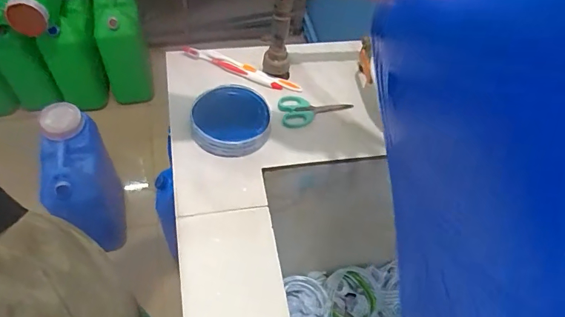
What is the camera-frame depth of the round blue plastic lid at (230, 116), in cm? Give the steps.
Opposite edges: (190, 121), (270, 121)
Actual size parallel to the image plane ≈ 12.4 cm
Apparent size = 270 - 190 = 80 px
Focal length ≈ 420 px
Depth = focal length * actual size / apparent size = 420 * 12.4 / 80 = 65.1 cm
